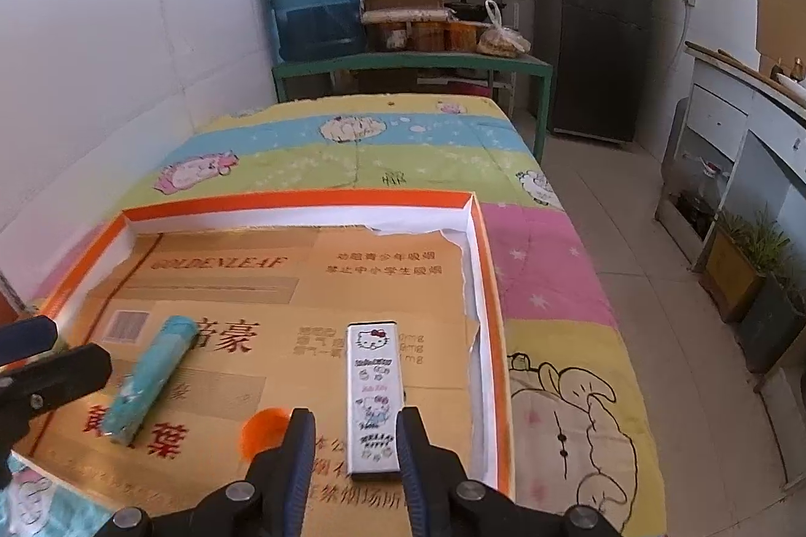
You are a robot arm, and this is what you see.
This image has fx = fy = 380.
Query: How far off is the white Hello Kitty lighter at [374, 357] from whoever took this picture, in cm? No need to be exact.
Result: About 18 cm from the camera.
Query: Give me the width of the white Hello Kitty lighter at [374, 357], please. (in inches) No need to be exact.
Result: It's about 1 in across.
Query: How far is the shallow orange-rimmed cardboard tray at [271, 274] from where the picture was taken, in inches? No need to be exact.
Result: It's 10 in away.
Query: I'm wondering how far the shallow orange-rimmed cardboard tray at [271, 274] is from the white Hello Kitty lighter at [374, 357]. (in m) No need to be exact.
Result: They're about 0.11 m apart.
